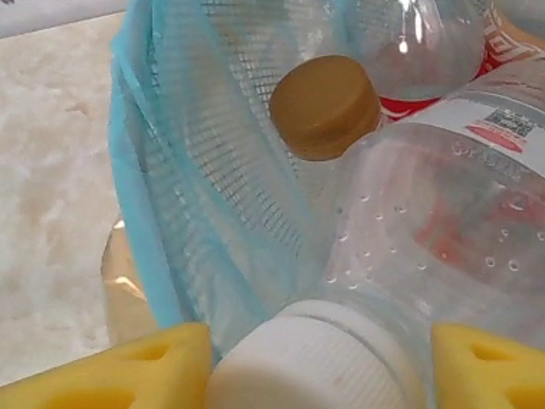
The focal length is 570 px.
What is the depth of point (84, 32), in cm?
59.7
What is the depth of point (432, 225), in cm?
12.1
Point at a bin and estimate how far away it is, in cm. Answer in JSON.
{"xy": [154, 97], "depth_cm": 15.3}
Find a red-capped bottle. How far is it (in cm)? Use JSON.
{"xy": [401, 3], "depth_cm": 23.4}
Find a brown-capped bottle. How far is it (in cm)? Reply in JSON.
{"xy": [325, 108], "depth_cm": 20.0}
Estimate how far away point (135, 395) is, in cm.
6.9
